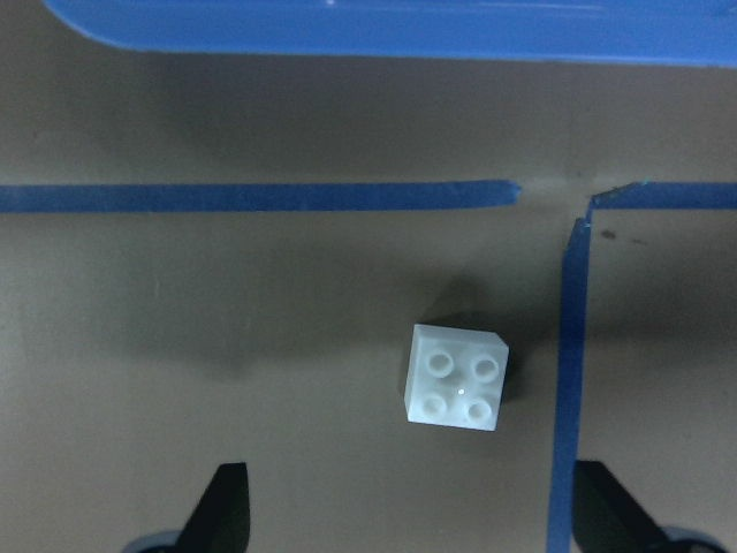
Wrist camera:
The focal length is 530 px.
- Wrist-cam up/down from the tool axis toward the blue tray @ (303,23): up
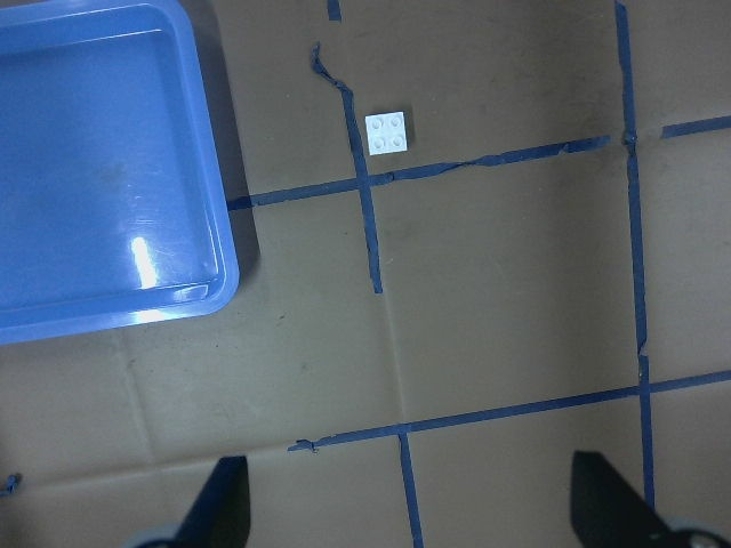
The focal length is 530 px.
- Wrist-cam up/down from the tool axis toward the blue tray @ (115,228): up
